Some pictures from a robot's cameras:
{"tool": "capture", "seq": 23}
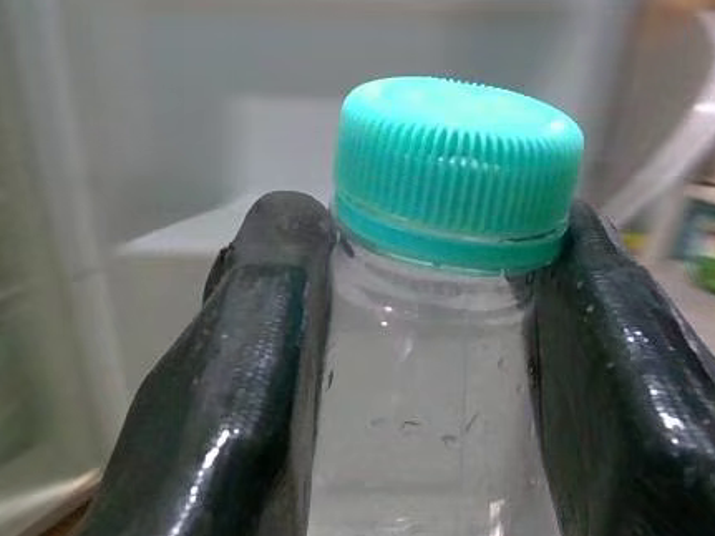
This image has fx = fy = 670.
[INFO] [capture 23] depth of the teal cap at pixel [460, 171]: 0.073 metres
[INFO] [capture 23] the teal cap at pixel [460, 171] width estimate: 0.029 metres
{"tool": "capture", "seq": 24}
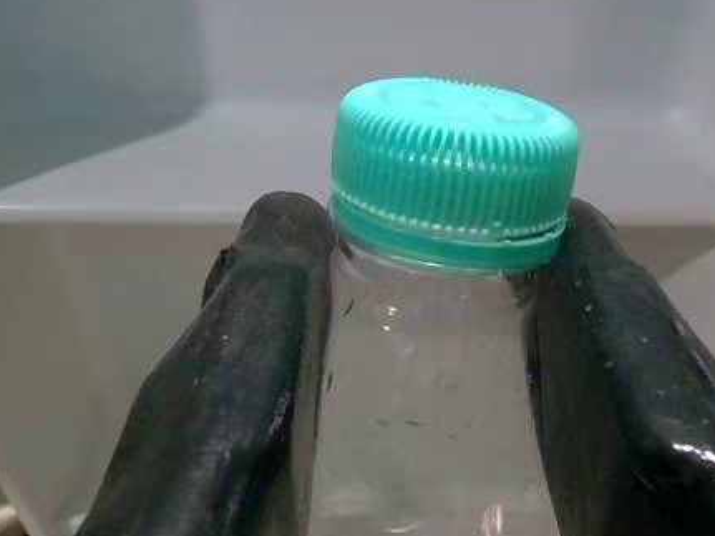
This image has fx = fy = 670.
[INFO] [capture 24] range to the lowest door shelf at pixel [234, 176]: 0.253 metres
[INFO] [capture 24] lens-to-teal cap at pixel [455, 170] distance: 0.072 metres
